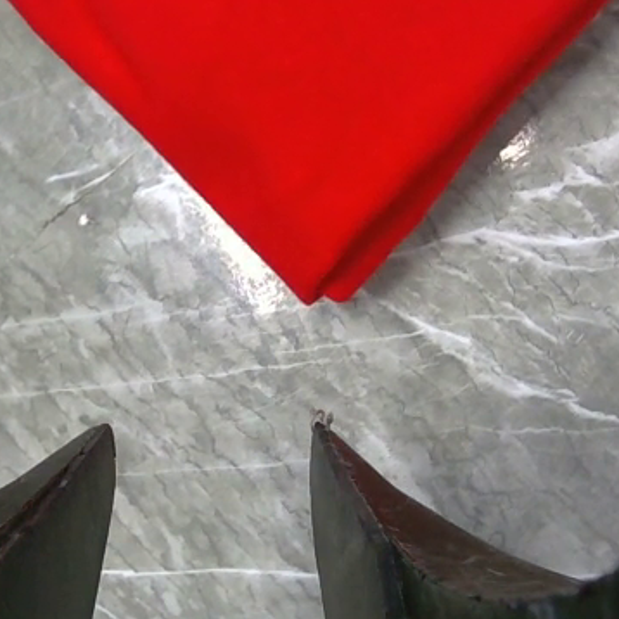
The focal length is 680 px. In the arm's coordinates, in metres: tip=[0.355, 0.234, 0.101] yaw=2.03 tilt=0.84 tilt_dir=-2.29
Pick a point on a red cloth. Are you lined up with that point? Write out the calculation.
Red cloth: at (317, 87)
Going straight down, the gripper lands at: (323, 387)
Offset right in the picture: about 0.006 m
Offset up in the picture: about 0.089 m
Picture right, in the arm's axes = (cos(yaw), sin(yaw)) = (cos(2.03), sin(2.03)) = (-0.443, 0.896)
Picture up, in the arm's axes = (-sin(yaw), cos(yaw)) = (-0.896, -0.443)
Move = offset right * picture right + offset up * picture up = 0.006 * (-0.443, 0.896) + 0.089 * (-0.896, -0.443) = (-0.082, -0.034) m
New position = tip + move = (0.355, 0.234) + (-0.082, -0.034) = (0.273, 0.200) m
Distance to move = sqrt((-0.082)^2 + (-0.034)^2) = 0.089 m
Lined up (within 0.02 m)? 0.089 >= 0.02, so no
